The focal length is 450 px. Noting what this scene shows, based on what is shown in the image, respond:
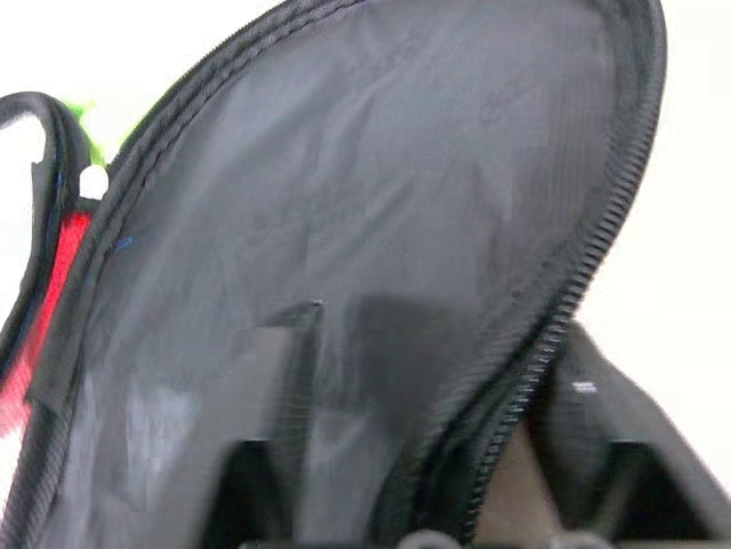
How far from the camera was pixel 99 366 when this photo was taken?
13.4 centimetres

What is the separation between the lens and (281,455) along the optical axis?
2.48 inches

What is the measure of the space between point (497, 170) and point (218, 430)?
0.300 feet

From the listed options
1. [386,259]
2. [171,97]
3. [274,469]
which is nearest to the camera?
[274,469]

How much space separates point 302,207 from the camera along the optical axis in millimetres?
136

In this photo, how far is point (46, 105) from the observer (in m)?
0.188

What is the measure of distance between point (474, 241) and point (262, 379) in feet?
0.214

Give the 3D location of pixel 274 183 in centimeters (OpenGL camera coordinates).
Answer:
(-2.6, 2.9, -14.3)

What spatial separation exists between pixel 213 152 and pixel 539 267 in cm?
11.7

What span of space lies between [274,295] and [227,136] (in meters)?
0.067

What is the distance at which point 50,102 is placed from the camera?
19.1 cm

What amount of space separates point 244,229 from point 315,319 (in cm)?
5.4

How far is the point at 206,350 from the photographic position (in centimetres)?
12.5

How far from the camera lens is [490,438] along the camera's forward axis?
68mm

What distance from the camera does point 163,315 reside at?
0.136 m

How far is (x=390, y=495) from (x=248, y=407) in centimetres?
2.5

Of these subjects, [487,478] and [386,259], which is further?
[386,259]

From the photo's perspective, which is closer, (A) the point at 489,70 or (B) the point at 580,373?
(B) the point at 580,373

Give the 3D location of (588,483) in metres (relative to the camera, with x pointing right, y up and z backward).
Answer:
(0.033, -0.030, -0.063)

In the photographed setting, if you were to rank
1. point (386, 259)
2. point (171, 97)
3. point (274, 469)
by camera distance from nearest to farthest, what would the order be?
1. point (274, 469)
2. point (386, 259)
3. point (171, 97)

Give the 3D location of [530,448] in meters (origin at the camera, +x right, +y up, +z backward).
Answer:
(0.030, -0.030, -0.077)

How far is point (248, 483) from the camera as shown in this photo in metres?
0.061

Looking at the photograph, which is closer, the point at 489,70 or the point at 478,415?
the point at 478,415
